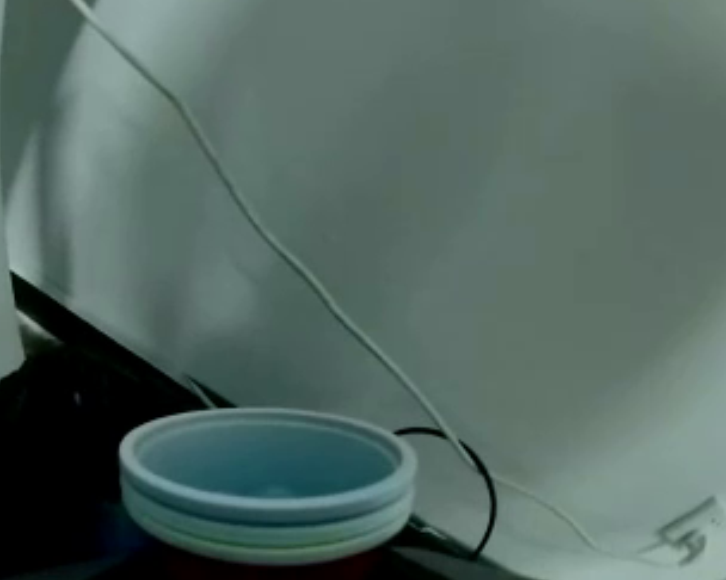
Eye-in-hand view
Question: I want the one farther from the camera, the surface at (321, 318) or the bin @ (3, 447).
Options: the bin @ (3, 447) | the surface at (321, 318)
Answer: the surface at (321, 318)

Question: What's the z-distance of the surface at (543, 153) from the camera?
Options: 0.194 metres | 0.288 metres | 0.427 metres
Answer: 0.288 metres

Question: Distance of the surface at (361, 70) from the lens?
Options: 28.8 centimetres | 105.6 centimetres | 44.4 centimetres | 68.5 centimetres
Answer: 28.8 centimetres

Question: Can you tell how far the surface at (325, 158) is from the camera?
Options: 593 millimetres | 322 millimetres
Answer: 322 millimetres

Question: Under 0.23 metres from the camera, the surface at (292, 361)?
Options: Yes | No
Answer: No

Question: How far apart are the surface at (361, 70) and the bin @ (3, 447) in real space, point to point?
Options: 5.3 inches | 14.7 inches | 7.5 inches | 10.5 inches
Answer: 14.7 inches

